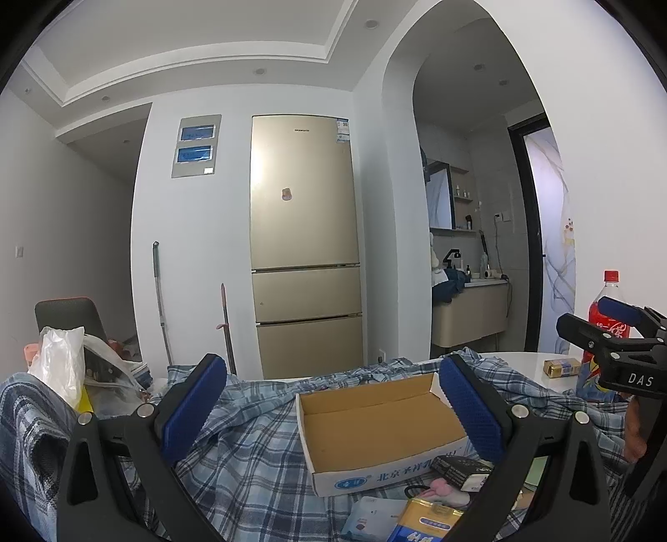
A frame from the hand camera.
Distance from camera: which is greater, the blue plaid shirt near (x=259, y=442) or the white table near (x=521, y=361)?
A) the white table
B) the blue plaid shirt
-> A) the white table
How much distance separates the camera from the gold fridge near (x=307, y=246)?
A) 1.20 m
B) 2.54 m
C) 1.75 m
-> A) 1.20 m
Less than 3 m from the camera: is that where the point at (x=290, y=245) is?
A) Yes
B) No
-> A) Yes
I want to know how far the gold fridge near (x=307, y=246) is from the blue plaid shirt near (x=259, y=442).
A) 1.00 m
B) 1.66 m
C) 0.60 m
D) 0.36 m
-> A) 1.00 m
